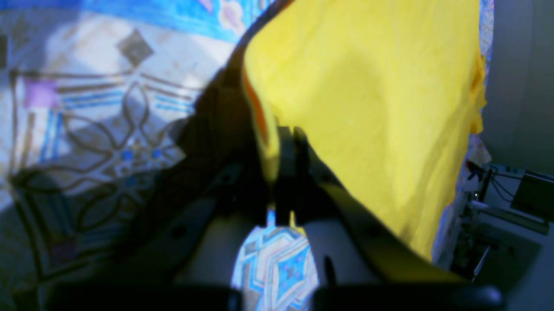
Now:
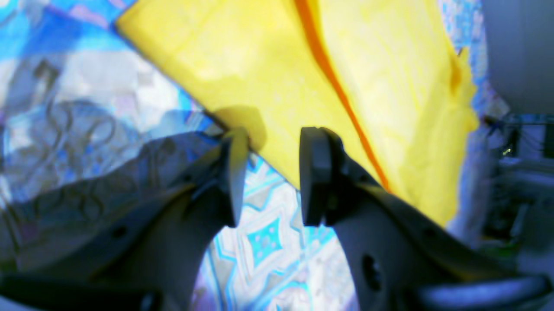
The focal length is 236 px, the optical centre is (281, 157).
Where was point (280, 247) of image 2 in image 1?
[302, 277]
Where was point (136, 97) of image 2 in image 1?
[217, 96]
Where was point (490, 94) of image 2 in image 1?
[477, 141]
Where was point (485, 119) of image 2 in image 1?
[468, 164]
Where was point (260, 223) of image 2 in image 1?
[292, 251]
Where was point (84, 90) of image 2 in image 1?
[169, 78]
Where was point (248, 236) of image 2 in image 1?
[279, 264]
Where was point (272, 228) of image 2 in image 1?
[300, 257]
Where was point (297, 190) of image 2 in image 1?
hidden
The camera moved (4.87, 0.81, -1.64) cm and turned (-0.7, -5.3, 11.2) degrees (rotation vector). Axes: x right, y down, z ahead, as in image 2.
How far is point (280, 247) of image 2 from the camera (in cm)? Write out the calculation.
In image 1: (302, 277)
Lens distortion: small
With the camera's turn undone = (302, 277) rotated by (0.7, 5.3, -11.2) degrees = (347, 267)
Parallax in x = 347 - 280 = 67 px
Pixels from centre = 347 - 281 = 66 px
Depth = (focal length * move right - pixels from centre * move ahead) / parallax = (236 * 4.87 - 66 * (-1.64)) / 67 = (1149.32 - (-108.24)) / 67 = 1257.56 / 67 = 18.8 cm
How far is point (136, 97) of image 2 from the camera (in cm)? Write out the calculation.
In image 1: (217, 96)
Lens distortion: small
With the camera's turn undone = (217, 96) rotated by (0.7, 5.3, -11.2) degrees = (229, 106)
Parallax in x = 229 - 136 = 93 px
Pixels from centre = 229 - 281 = -52 px
Depth = (focal length * move right - pixels from centre * move ahead) / parallax = (236 * 4.87 - (-52) * (-1.64)) / 93 = (1149.32 - 85.28) / 93 = 1064.04 / 93 = 11.4 cm
